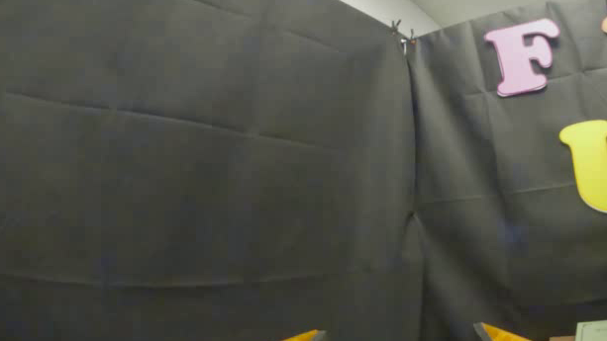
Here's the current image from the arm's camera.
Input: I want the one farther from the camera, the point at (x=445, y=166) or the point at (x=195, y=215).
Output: the point at (x=445, y=166)
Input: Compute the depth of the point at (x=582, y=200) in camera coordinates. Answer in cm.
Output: 63.1 cm
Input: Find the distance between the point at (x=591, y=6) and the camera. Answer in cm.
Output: 65.7 cm
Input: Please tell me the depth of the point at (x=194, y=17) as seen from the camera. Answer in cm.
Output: 74.7 cm
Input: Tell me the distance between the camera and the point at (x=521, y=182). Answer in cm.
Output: 81.2 cm
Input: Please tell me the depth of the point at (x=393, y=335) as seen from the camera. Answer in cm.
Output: 84.8 cm
